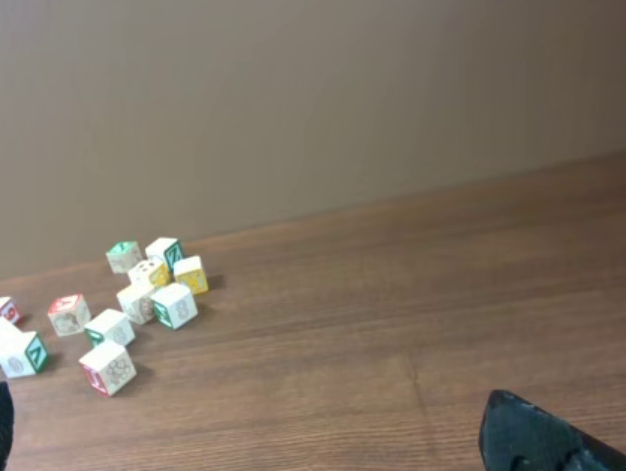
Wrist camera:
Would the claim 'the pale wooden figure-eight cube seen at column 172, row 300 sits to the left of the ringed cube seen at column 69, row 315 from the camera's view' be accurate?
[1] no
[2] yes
[1] no
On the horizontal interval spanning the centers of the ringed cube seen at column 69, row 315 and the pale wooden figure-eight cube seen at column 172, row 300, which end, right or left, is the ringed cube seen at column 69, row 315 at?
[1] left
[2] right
[1] left
